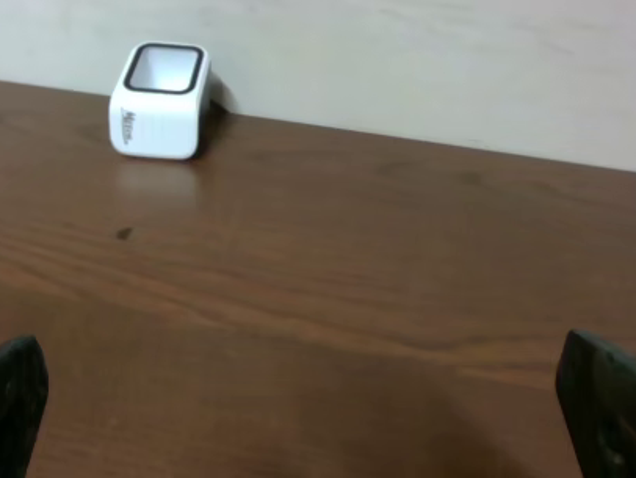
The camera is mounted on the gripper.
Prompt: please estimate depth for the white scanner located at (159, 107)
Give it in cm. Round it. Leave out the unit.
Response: 48

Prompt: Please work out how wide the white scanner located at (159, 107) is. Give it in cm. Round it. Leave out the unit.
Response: 9

